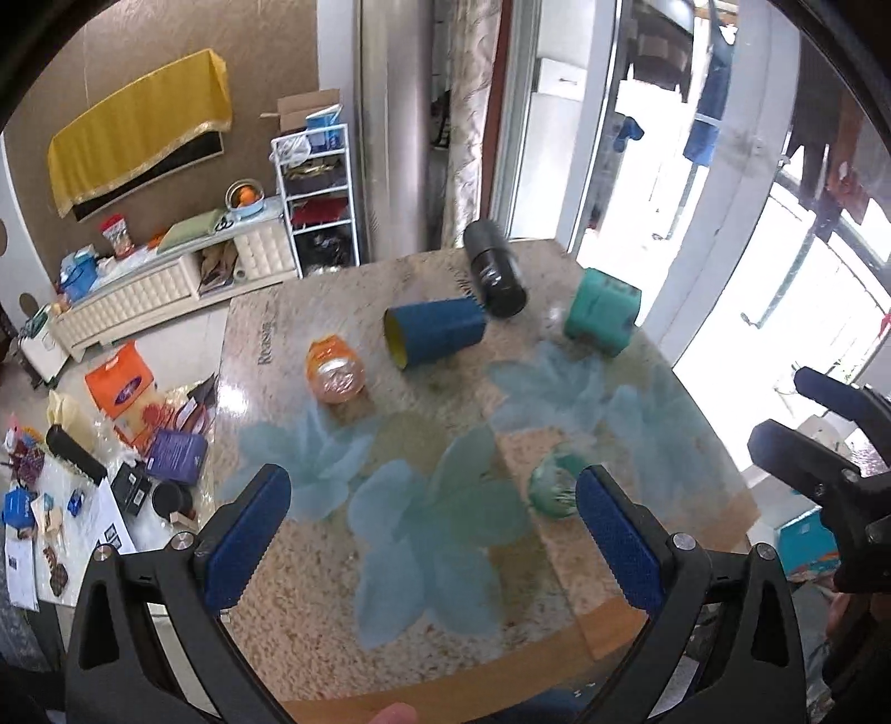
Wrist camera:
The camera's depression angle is 50°.
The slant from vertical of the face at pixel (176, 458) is 88°.
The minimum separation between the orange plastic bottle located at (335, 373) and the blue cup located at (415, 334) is 47 millimeters.
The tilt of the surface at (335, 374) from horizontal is 75°.
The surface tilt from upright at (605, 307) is 32°.
